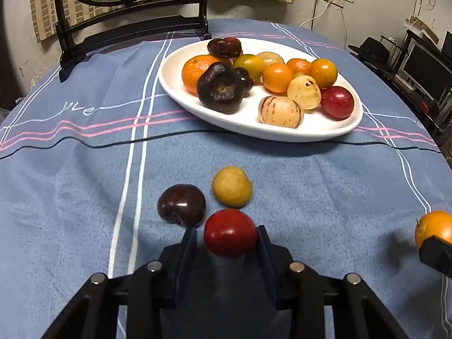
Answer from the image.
Using a depth slice that isolates whichever of the red fruit at x=229, y=230 and the orange at x=276, y=78 is nearer, would the slice exclude the orange at x=276, y=78?
Yes
Which way does the orange at x=276, y=78 slide in the picture if it's pulled toward the dark fruit at x=181, y=204, right or left?
Left
A robot must reject the incorrect claim about distance to the camera. Which does it reject: the dark fruit at x=181, y=204 is nearer or the orange at x=276, y=78 is nearer?
The orange is nearer
To separate the orange at x=276, y=78 from the dark fruit at x=181, y=204 by inserting the gripper between them, on which side of the orange at x=276, y=78 does it enter in the image, right or left?
Left
